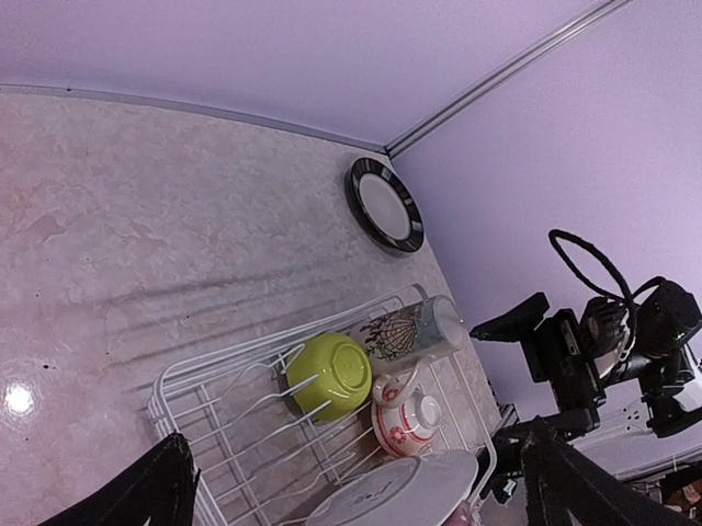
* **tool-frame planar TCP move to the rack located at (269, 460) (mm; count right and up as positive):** [-92, -278]
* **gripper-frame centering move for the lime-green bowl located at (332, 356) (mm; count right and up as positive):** [-21, -193]
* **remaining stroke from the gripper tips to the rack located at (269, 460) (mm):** 189
